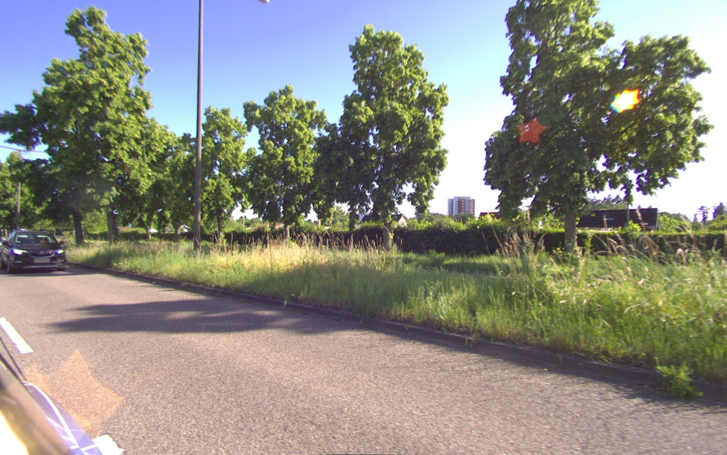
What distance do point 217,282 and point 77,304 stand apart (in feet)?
9.63

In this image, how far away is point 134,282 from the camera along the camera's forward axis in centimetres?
1225

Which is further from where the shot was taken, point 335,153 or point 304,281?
point 335,153

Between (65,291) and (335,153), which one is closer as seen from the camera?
(65,291)

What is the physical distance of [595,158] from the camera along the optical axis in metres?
17.8

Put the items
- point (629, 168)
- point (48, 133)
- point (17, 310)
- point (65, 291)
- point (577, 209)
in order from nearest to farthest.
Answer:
point (17, 310) → point (65, 291) → point (577, 209) → point (629, 168) → point (48, 133)

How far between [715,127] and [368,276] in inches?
685

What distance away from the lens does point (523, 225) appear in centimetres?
2444

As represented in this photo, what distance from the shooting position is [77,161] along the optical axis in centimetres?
1997

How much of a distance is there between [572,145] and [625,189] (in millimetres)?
4242

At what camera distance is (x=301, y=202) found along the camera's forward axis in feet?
107

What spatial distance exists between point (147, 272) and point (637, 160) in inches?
860

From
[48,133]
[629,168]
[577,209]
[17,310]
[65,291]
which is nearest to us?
[17,310]

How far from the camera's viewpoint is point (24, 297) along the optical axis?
9315 mm

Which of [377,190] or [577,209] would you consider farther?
[377,190]

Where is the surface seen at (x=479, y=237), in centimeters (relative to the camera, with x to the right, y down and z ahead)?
(825, 77, 2568)

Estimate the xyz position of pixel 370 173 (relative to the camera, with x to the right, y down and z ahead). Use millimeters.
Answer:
(866, -3409, 25015)

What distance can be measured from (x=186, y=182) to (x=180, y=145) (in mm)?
13477

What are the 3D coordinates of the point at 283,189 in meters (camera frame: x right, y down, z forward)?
(-6.34, -3.04, 32.21)

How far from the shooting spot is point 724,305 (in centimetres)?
434

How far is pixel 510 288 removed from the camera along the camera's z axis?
5740 mm

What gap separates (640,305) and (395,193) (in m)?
20.7

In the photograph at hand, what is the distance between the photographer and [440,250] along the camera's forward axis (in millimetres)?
27394
